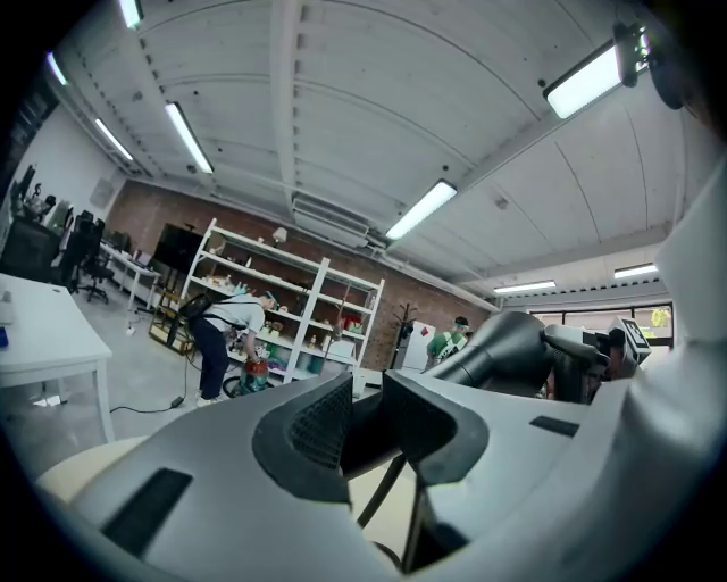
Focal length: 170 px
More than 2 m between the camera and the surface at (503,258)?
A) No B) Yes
B
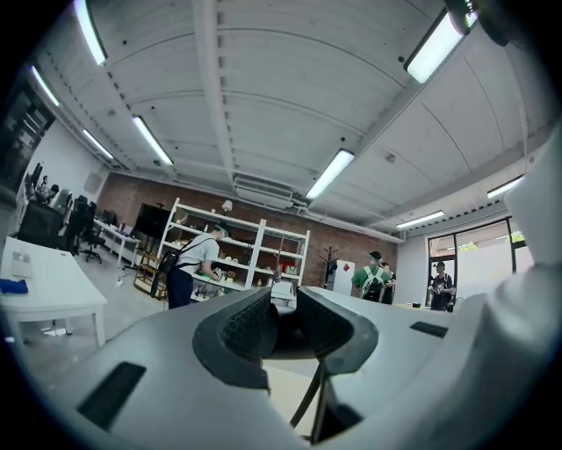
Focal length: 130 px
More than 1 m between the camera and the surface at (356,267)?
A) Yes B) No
A
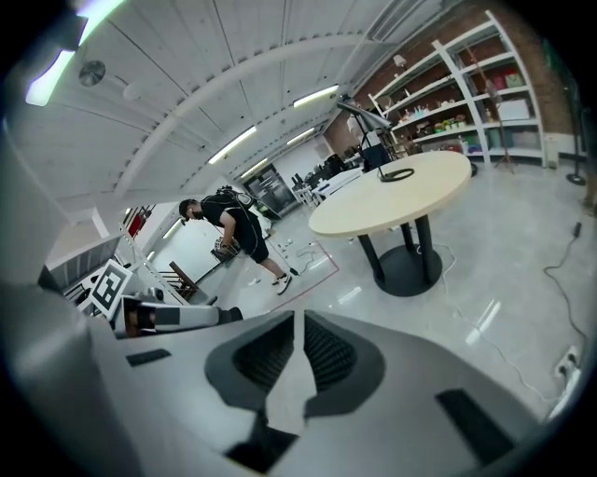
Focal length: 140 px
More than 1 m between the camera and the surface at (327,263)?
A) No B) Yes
B
